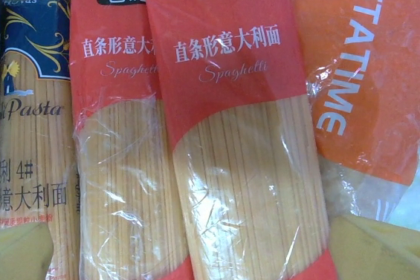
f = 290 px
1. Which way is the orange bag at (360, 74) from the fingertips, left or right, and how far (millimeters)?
102 mm right
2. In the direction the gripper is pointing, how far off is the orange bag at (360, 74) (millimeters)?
95 mm
